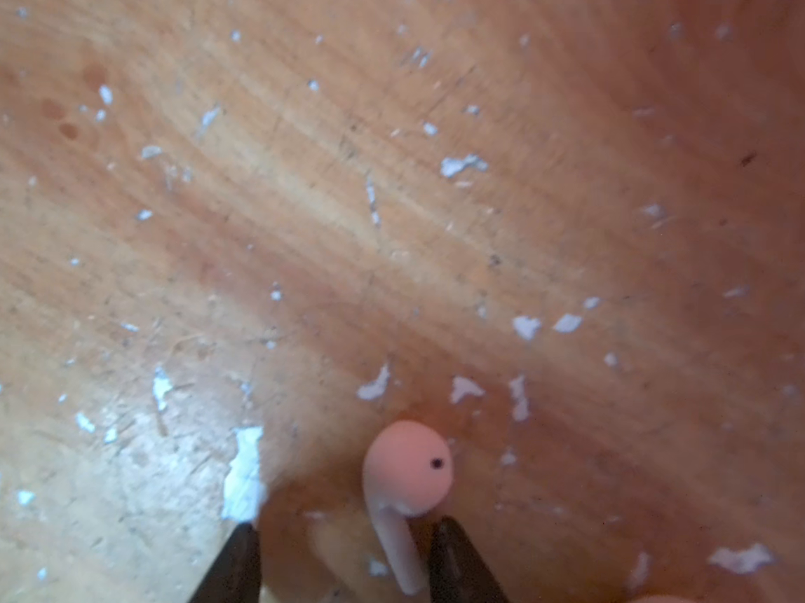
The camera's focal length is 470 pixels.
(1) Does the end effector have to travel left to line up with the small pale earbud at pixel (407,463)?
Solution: No.
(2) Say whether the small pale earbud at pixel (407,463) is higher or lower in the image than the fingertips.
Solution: Higher.
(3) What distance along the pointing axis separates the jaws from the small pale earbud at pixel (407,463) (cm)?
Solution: 0.6 cm.
